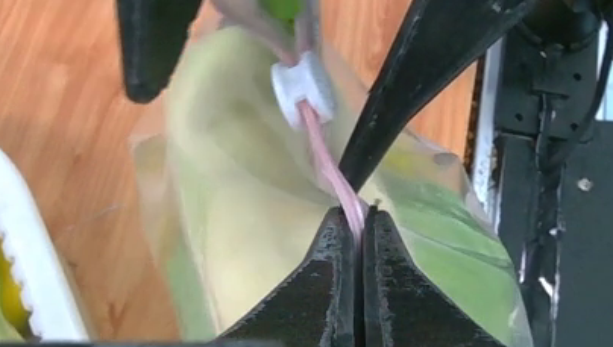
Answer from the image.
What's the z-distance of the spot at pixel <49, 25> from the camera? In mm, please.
about 496 mm

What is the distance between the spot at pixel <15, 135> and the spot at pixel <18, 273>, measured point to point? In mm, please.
about 209 mm

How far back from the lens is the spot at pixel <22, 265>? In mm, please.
about 288 mm

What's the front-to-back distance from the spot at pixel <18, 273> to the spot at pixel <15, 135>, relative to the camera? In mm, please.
about 181 mm

